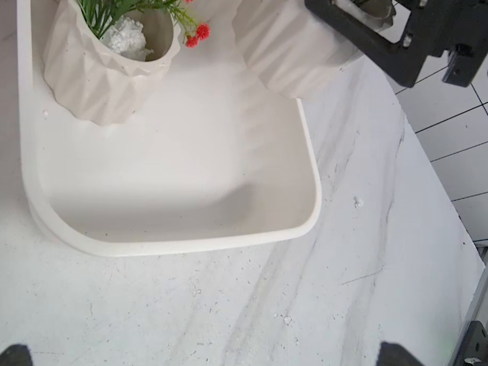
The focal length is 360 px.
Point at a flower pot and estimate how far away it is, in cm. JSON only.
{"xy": [102, 84], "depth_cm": 25.9}
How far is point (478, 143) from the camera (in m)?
0.63
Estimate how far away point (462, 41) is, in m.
0.19
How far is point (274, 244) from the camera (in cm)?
37.3
